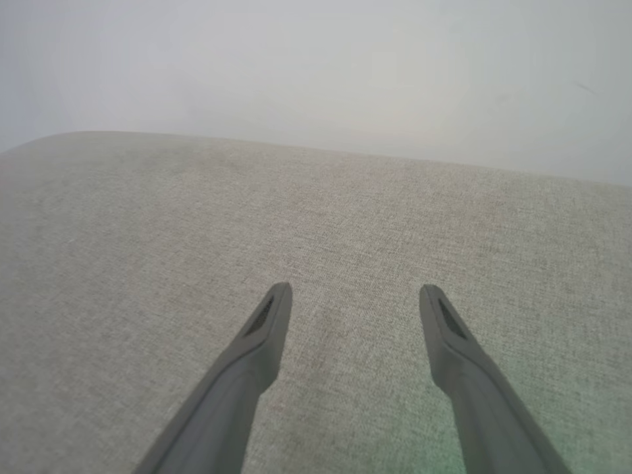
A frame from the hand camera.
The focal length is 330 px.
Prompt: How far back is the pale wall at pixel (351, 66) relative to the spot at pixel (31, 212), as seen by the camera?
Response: Taking the spot at pixel (31, 212) as the reference, the pale wall at pixel (351, 66) is farther away by 100 millimeters.

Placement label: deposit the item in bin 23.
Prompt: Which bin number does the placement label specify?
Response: The placement label specifies bin 23.

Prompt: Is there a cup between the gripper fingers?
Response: No, there is no cup between the gripper fingers.

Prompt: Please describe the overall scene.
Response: Two dark grey gripper fingers extend from the bottom edge over a broad, textured grey-beige surface that resembles fabric. A plain, pale background lies beyond the surface, and a faint green tint appears near the lower right. No separate object is evident on the surface.

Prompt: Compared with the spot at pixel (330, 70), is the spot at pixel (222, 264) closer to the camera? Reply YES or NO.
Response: YES

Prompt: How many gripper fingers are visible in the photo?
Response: Two gripper fingers.

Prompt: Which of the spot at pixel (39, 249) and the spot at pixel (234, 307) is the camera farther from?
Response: Between the spot at pixel (39, 249) and the spot at pixel (234, 307), the greater distance from the camera belongs to the spot at pixel (39, 249).

